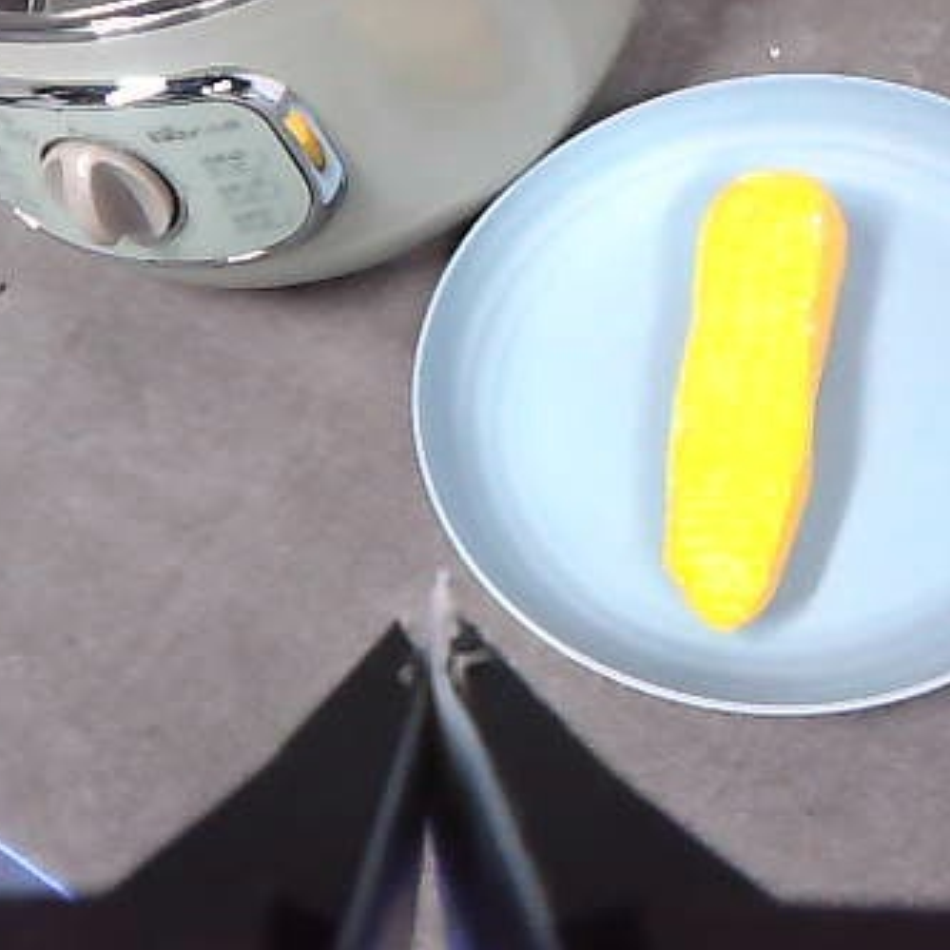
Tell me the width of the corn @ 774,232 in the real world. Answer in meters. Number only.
0.036
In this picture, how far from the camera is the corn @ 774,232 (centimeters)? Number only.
35.4
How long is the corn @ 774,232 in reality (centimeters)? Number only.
12.8
